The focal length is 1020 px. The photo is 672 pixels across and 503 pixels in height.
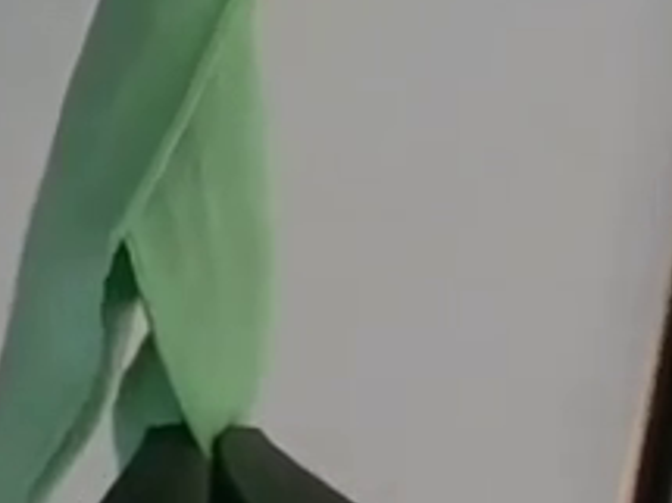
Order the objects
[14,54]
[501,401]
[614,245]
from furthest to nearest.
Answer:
1. [614,245]
2. [501,401]
3. [14,54]

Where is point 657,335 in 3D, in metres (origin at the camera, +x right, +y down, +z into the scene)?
(0.139, 0.039, 0.492)

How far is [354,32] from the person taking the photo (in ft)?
1.344

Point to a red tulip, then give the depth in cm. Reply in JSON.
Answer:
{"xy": [170, 167], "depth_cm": 9.9}

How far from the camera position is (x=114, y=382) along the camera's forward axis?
107 millimetres

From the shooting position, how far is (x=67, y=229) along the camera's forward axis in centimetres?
10.1

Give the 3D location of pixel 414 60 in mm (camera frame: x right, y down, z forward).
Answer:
(28, -76, 426)

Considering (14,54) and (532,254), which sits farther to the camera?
(532,254)

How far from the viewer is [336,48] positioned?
0.404 metres

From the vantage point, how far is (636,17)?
50.4cm

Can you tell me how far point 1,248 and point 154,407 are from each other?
0.233 meters

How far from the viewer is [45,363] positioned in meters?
0.102

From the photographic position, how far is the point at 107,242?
0.098 metres

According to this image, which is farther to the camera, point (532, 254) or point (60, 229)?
point (532, 254)

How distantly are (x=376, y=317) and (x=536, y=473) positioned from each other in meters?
0.102

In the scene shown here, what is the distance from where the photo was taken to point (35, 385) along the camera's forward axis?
0.103 meters

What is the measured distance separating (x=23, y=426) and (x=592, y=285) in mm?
393

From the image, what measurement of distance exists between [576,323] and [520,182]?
66 mm
